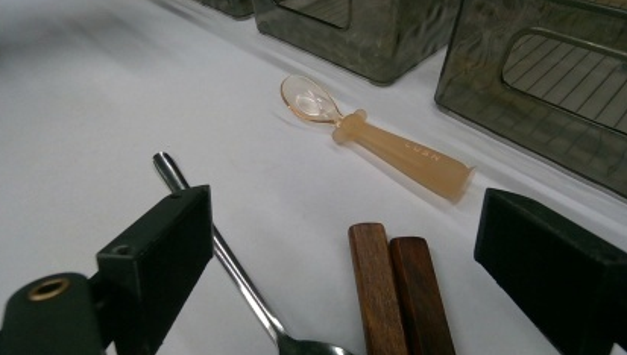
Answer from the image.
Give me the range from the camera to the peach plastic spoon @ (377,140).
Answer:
approximately 0.184 m
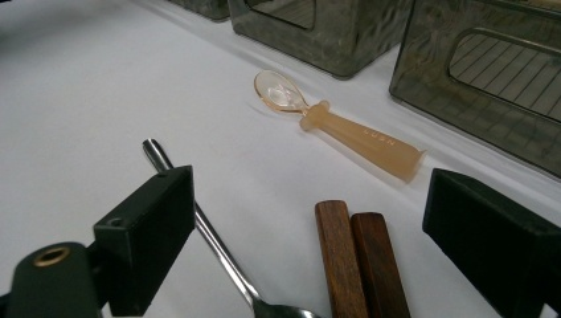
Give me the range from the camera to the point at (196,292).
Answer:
approximately 0.131 m
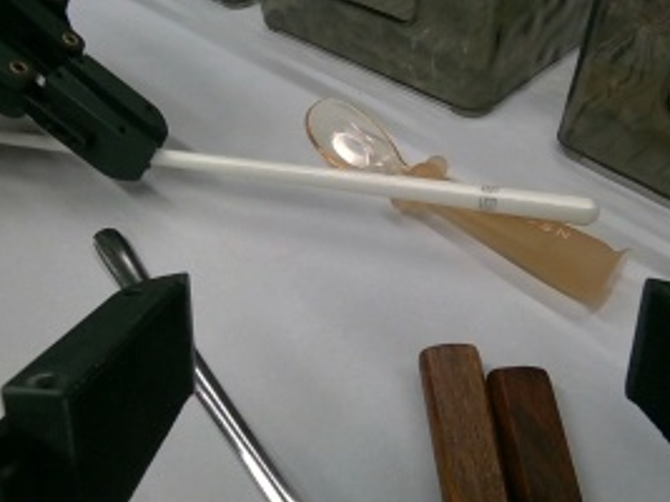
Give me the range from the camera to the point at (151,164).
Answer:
approximately 0.209 m
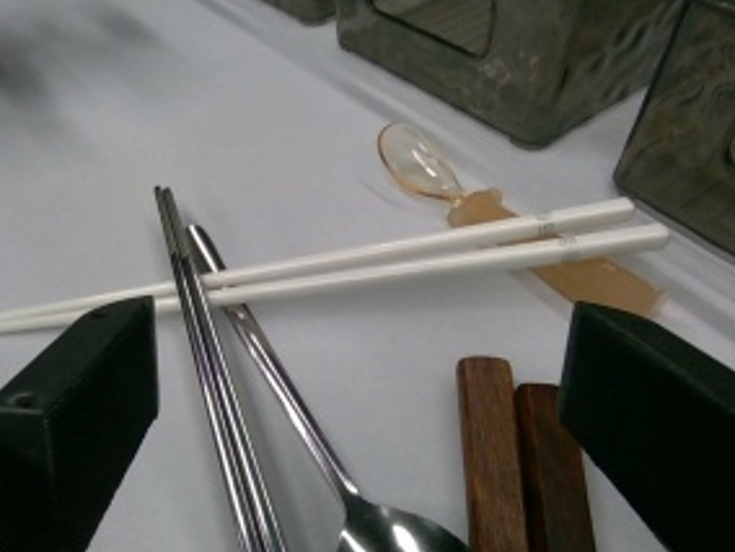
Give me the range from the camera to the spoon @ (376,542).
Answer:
approximately 0.138 m
